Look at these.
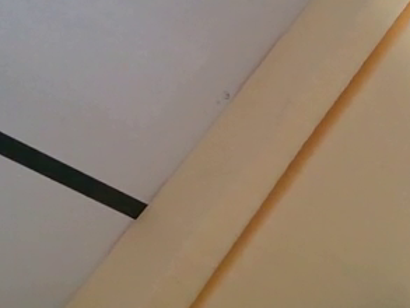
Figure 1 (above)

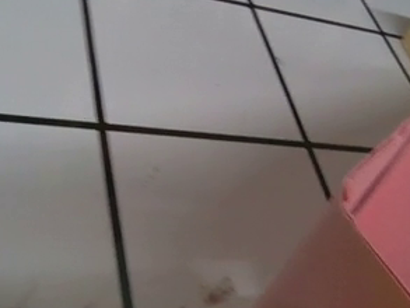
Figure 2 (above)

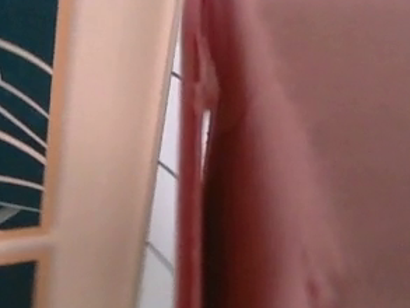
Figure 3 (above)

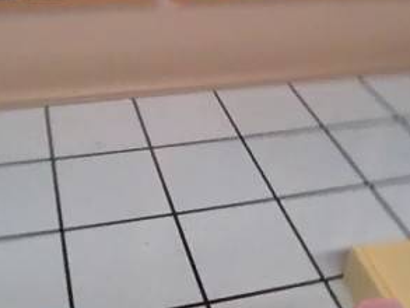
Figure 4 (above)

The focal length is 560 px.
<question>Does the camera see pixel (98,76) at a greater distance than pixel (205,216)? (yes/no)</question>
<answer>yes</answer>
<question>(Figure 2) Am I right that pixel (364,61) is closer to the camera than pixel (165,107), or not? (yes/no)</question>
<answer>no</answer>
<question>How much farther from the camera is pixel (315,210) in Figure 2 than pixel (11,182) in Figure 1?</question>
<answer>0.130 metres</answer>
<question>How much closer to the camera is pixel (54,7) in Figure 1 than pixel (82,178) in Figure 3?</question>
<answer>0.499 metres</answer>
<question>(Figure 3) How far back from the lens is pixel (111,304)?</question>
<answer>about 0.700 metres</answer>
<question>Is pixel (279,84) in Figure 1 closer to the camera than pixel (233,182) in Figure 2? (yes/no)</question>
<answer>yes</answer>
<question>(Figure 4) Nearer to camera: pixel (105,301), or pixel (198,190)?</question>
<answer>pixel (105,301)</answer>
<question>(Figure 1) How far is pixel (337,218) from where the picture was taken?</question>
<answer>about 0.090 metres</answer>
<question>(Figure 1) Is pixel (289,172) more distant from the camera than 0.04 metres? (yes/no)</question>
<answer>yes</answer>
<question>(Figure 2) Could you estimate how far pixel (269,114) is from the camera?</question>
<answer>about 0.264 metres</answer>
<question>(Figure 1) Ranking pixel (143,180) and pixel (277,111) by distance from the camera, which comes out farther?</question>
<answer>pixel (143,180)</answer>
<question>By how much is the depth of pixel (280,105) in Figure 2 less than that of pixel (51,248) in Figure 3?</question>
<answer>0.354 metres</answer>
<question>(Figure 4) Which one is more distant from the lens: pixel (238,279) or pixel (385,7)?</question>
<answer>pixel (385,7)</answer>
